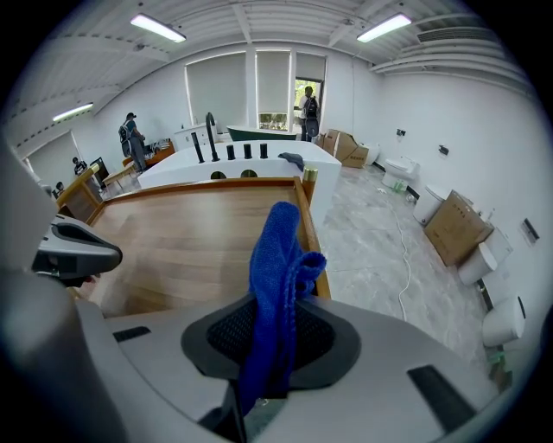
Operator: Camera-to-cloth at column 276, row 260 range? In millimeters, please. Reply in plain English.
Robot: Seen from the camera, the cloth at column 276, row 260 lies at a depth of 93 millimetres.
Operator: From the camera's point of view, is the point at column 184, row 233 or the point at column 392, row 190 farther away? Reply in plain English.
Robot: In terms of distance to the camera, between the point at column 392, row 190 and the point at column 184, row 233 the larger belongs to the point at column 392, row 190.
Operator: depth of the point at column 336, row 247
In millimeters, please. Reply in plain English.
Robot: The camera's distance to the point at column 336, row 247 comes out to 931 millimetres.
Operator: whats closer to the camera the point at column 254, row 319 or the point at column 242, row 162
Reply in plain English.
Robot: For the point at column 254, row 319 versus the point at column 242, row 162, closer to the camera is the point at column 254, row 319.
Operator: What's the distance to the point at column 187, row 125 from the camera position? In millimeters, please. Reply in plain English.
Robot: The range from the camera to the point at column 187, row 125 is 2444 millimetres.
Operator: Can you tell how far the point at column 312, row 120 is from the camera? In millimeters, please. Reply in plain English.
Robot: The distance between the lens and the point at column 312, row 120 is 2309 millimetres.
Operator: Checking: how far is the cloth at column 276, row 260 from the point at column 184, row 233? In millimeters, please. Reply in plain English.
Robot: The distance separating the cloth at column 276, row 260 and the point at column 184, row 233 is roughly 155 millimetres.
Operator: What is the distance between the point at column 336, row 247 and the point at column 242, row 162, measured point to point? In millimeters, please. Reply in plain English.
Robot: The Euclidean distance from the point at column 336, row 247 to the point at column 242, row 162 measures 876 millimetres.
